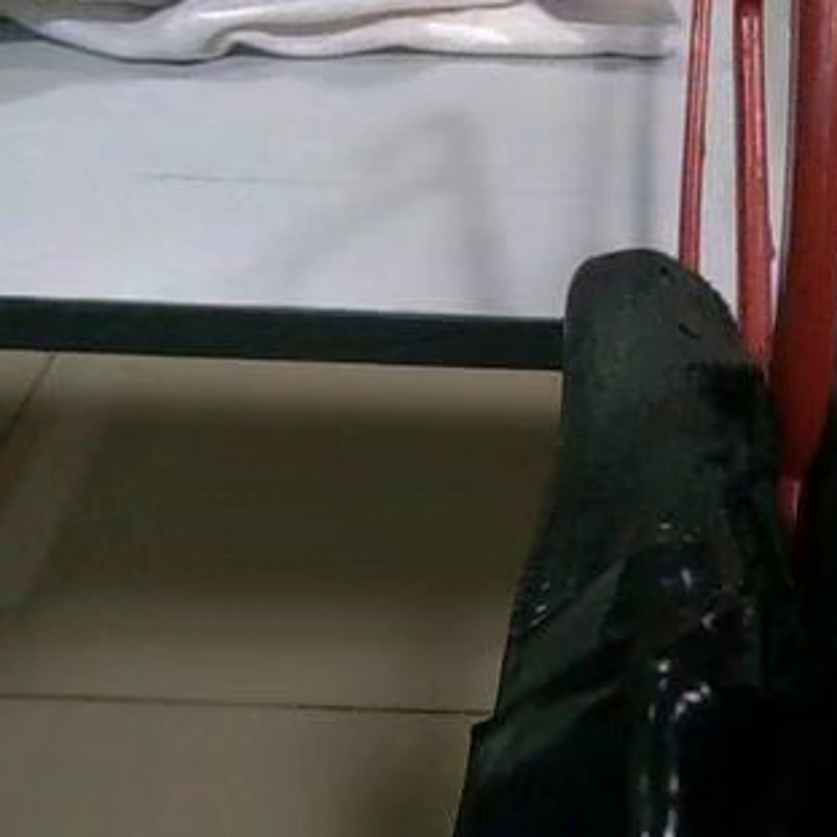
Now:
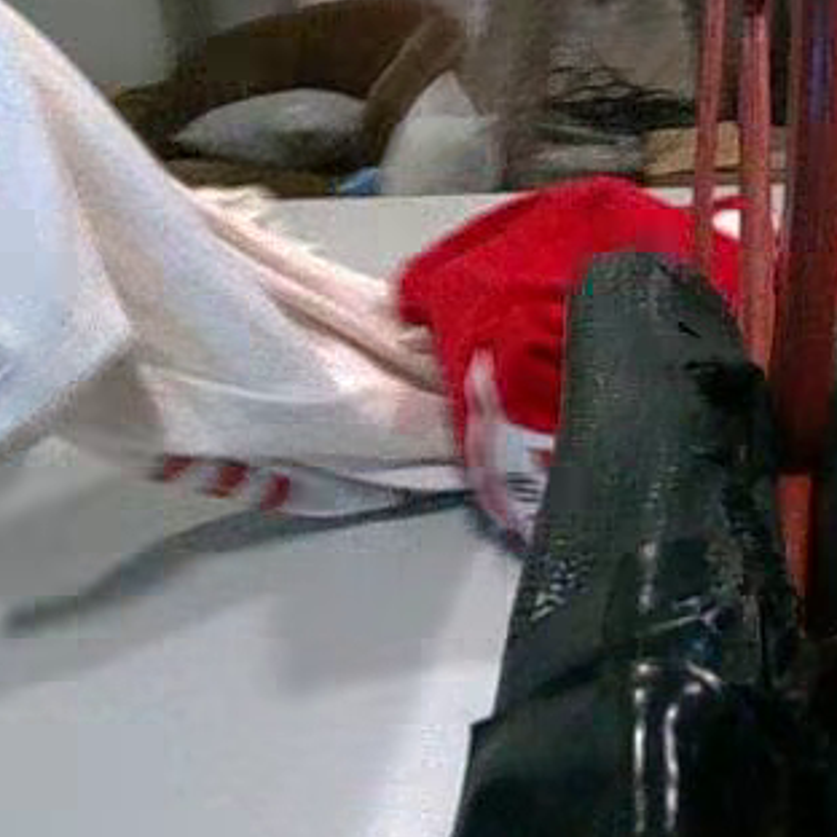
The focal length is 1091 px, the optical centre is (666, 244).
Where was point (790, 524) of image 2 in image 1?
on the gripper
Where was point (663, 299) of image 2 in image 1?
on the gripper
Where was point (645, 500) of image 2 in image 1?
on the gripper
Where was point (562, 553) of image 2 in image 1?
on the gripper
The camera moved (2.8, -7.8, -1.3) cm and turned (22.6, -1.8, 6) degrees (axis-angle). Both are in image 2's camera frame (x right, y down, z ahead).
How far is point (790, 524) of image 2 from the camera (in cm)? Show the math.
In image 1: it moves with the camera, so can't triangulate
Estimated depth ≈ 7.5 cm
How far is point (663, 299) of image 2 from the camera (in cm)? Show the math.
In image 1: it moves with the camera, so can't triangulate
Estimated depth ≈ 8.3 cm
